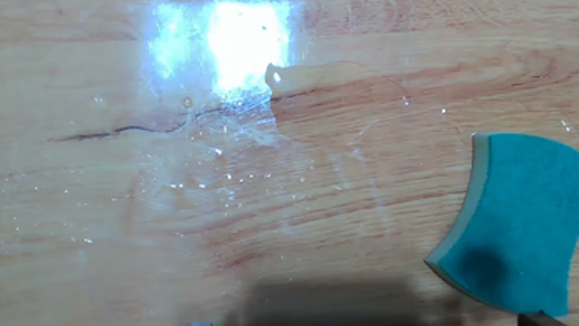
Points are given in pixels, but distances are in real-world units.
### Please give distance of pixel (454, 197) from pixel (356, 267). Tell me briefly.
Close to 0.073 meters.

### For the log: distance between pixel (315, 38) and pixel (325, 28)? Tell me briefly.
About 0.008 meters, straight-line.

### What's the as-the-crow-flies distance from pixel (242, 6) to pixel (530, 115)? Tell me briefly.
I get 0.185 meters.

